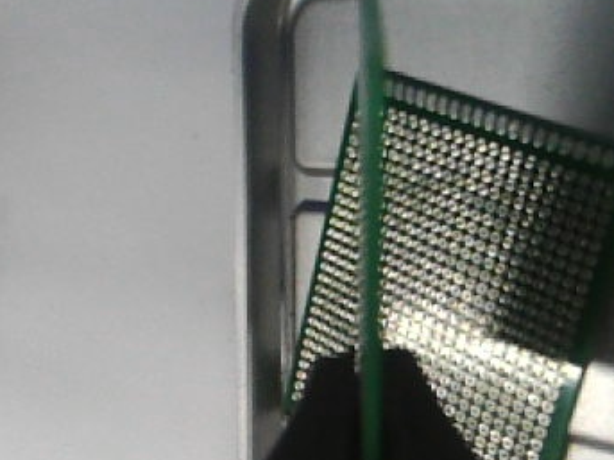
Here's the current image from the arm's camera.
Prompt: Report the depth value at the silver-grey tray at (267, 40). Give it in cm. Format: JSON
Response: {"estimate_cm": 18.4}

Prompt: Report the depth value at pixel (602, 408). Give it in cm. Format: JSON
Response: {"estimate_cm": 15.0}

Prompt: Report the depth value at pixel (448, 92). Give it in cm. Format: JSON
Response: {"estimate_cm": 16.0}

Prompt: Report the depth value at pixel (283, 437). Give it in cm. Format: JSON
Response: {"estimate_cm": 9.3}

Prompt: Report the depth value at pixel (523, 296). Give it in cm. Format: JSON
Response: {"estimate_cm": 15.5}

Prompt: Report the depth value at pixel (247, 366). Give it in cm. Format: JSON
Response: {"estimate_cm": 19.4}

